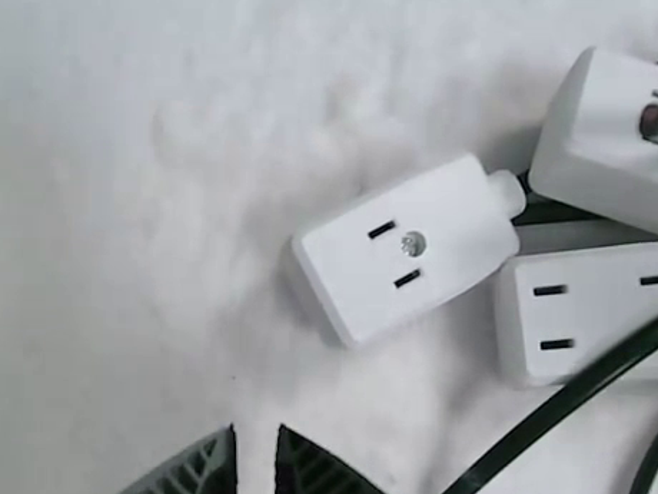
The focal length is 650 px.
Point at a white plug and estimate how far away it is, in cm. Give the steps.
Location: (419, 242)
Opposite edges: (302, 301), (523, 191)
Span in pixels = √((523 − 302)² + (301 − 191)²) = 247 px
Real span ≈ 5.0 cm
Depth = focal length × real span ÷ span in pixels = 650 × 5.0 ÷ 247 = 13.2 cm
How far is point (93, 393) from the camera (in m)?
0.160
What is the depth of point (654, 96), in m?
0.119
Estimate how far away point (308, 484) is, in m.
0.114
